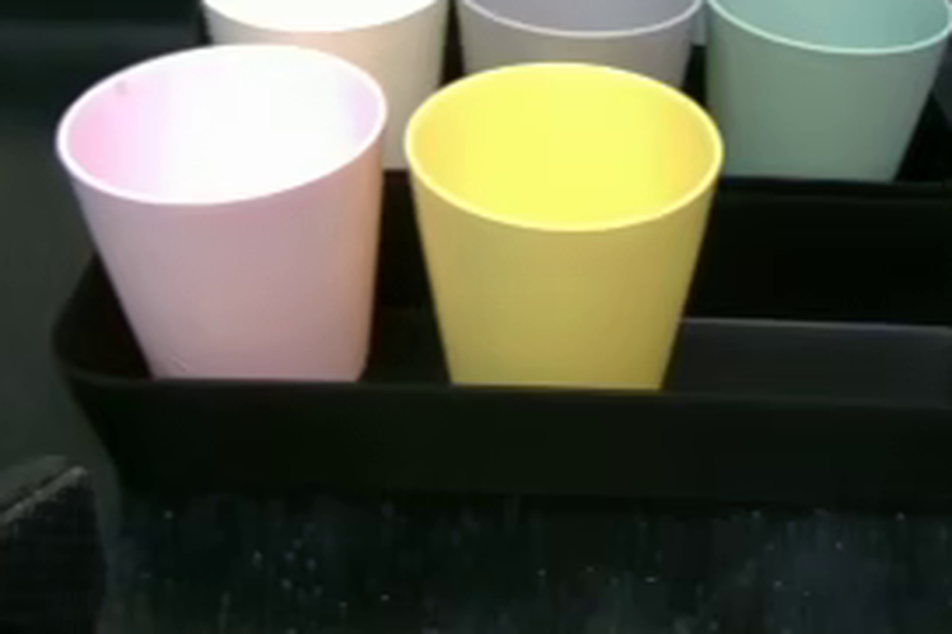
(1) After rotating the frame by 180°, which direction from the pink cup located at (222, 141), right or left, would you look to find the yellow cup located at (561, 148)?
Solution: left
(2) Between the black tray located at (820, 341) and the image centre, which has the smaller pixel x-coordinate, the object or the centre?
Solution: the centre
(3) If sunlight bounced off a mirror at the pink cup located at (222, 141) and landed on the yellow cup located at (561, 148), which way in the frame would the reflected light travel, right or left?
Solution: right
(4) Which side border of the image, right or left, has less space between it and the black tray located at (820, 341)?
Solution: right
